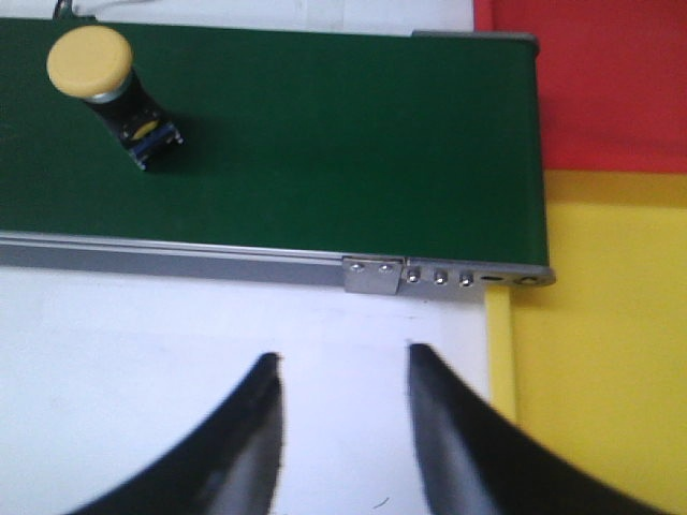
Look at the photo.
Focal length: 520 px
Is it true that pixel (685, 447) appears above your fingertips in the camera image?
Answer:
No.
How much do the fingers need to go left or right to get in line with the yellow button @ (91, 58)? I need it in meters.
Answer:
Left: 0.111 m.
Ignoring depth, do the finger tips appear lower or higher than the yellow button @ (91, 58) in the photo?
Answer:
Lower.
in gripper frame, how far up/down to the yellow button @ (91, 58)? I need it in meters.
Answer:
Up: 0.066 m.
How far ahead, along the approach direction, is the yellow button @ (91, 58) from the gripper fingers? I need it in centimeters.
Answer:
~15.1 cm.
